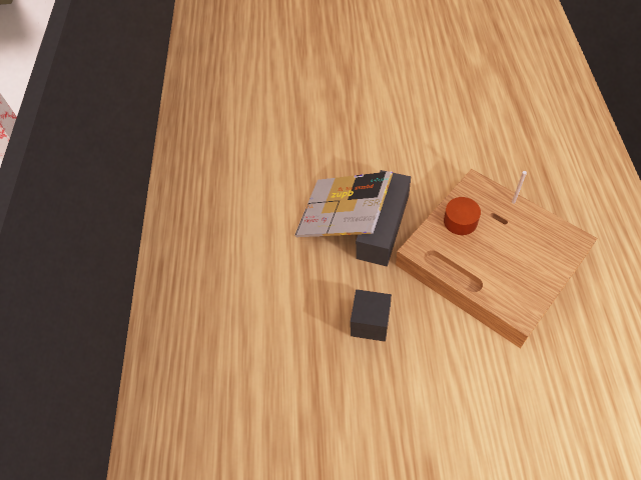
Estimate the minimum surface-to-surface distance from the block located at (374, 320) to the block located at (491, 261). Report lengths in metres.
0.06 m

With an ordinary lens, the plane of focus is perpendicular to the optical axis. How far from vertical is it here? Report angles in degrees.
57°

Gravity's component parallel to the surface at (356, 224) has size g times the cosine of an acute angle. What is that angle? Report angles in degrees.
63°

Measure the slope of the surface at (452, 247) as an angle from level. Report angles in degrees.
0°

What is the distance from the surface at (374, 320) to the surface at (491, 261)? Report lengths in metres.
0.18 m

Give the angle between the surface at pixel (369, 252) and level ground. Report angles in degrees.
90°

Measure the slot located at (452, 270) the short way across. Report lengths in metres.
0.02 m

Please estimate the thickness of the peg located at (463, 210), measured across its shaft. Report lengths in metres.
0.05 m

